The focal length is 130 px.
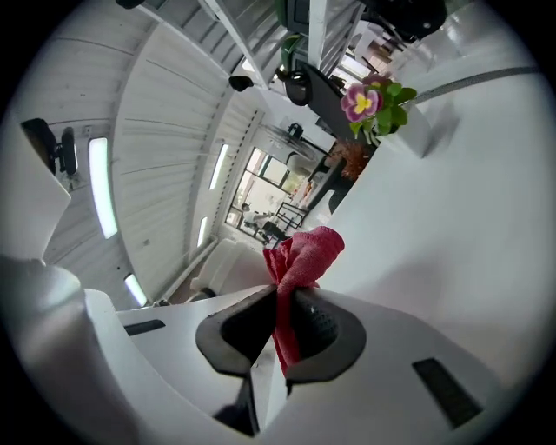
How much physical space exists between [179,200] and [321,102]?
340.3cm

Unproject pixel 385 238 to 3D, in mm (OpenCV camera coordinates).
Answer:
(148, 24, 167)

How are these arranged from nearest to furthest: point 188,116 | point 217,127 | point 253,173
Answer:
1. point 188,116
2. point 217,127
3. point 253,173

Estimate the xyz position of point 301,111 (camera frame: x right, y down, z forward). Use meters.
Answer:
(0.517, -3.392, 3.326)

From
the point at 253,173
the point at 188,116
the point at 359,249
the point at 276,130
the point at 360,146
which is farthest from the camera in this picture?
the point at 253,173

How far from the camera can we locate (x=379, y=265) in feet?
0.512

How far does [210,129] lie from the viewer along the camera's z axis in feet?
7.330

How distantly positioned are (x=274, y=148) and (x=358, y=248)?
423.2 centimetres

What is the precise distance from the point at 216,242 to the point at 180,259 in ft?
5.747

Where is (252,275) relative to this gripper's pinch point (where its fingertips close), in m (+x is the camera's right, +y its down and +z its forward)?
(-0.027, 0.003, 0.024)

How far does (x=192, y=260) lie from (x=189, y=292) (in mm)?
1227

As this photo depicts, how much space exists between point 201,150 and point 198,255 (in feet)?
13.091

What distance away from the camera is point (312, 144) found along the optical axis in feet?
4.374

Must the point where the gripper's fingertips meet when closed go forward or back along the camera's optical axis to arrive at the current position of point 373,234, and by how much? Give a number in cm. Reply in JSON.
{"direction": "forward", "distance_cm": 8.7}

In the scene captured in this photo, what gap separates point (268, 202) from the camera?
16.287 feet

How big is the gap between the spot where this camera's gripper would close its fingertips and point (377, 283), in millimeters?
137

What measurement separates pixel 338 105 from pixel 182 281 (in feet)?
17.914

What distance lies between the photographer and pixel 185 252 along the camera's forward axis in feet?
12.861

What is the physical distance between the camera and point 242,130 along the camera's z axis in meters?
3.526

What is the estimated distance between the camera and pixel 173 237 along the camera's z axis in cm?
296.8

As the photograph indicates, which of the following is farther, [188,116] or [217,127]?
[217,127]

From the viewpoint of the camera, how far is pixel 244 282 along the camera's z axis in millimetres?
127

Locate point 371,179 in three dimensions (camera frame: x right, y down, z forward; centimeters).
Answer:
(19.9, -9.9, 26.4)

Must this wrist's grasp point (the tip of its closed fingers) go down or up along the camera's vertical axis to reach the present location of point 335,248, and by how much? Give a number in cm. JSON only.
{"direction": "up", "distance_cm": 3.1}

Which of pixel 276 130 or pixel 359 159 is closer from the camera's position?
pixel 359 159

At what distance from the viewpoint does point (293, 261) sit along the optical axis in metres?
0.105

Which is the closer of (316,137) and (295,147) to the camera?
(295,147)
